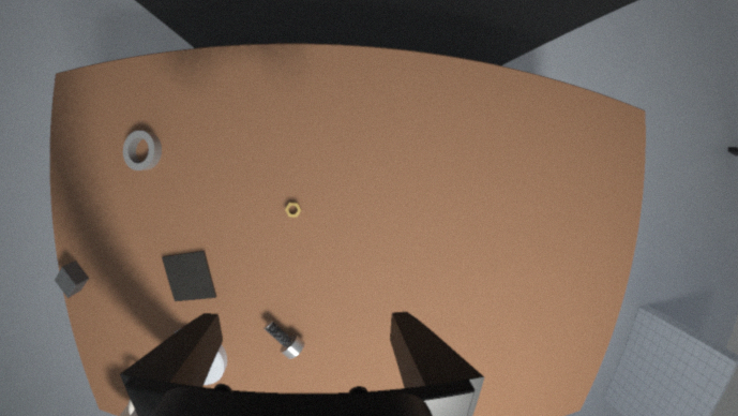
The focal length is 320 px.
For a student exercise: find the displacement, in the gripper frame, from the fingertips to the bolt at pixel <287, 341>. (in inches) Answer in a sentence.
The move that takes the tool tip to the bolt at pixel <287, 341>, in its own frame, is 1.5 inches left, 6.3 inches down and 8.8 inches forward.
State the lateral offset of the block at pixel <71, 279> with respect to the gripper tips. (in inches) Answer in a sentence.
Relative to the jaws, the side-to-side position of the block at pixel <71, 279> is 14.0 inches left.
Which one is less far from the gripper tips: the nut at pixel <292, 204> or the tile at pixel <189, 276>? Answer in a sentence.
Of the nut at pixel <292, 204> and the tile at pixel <189, 276>, the one with less distance to the fingertips is the nut.
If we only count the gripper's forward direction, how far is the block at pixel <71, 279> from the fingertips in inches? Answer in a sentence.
Measured along the approach axis, the fingertips are short of the block at pixel <71, 279> by 8.4 inches.
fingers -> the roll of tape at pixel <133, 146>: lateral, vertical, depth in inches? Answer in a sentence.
In the end effector's own frame, reaching the roll of tape at pixel <133, 146> takes a move of 9.2 inches left, 3.4 inches up and 9.7 inches forward.
